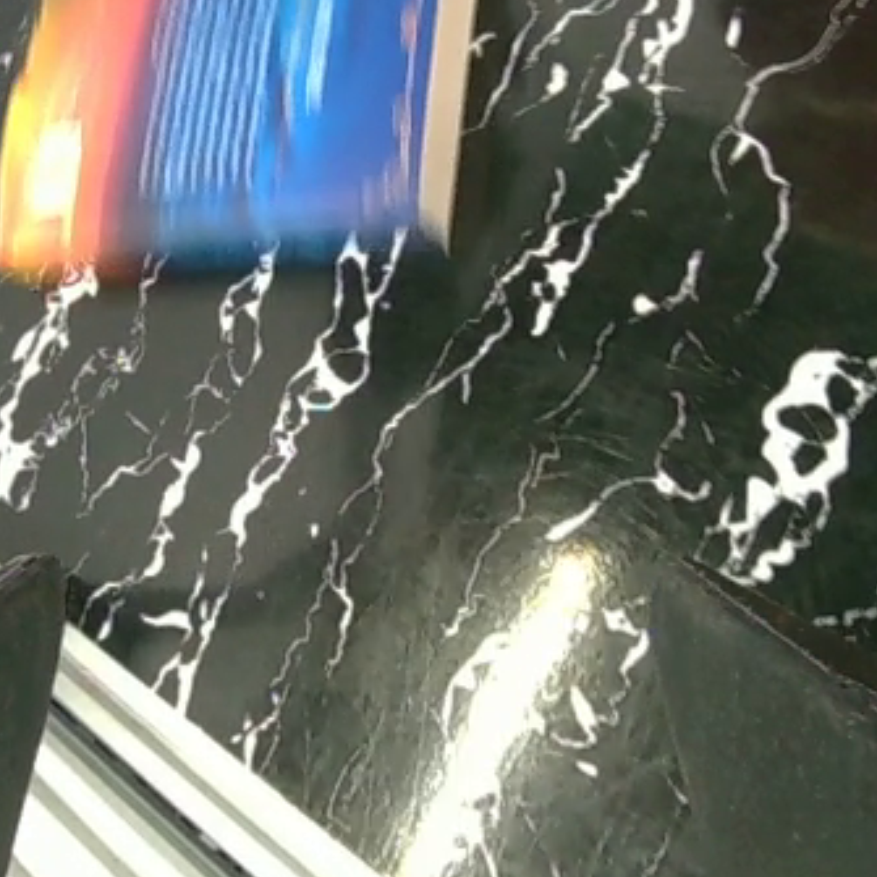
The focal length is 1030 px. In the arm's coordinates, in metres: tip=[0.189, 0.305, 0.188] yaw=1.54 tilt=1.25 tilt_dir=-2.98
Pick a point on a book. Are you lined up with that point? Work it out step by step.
Book: pixel (239, 61)
Spot straight below the gripper: (655, 686)
Offset right in the picture ≈ -0.121 m
Offset up in the picture ≈ 0.230 m
Picture right, in the arm's axes = (cos(yaw), sin(yaw)) = (cos(1.54), sin(1.54)) = (0.031, 1.000)
Picture up, in the arm's axes = (-sin(yaw), cos(yaw)) = (-1.000, 0.031)
Move = offset right · picture right + offset up · picture up = -0.121 · (0.031, 1.000) + 0.230 · (-1.000, 0.031) = (-0.234, -0.114) m
New position = tip + move = (0.189, 0.305) + (-0.234, -0.114) = (-0.045, 0.191) m
Length of the move = √((-0.234)² + (-0.114)²) = 0.260 m
Lined up (within 0.02 m)? 0.260 ≥ 0.02, so no
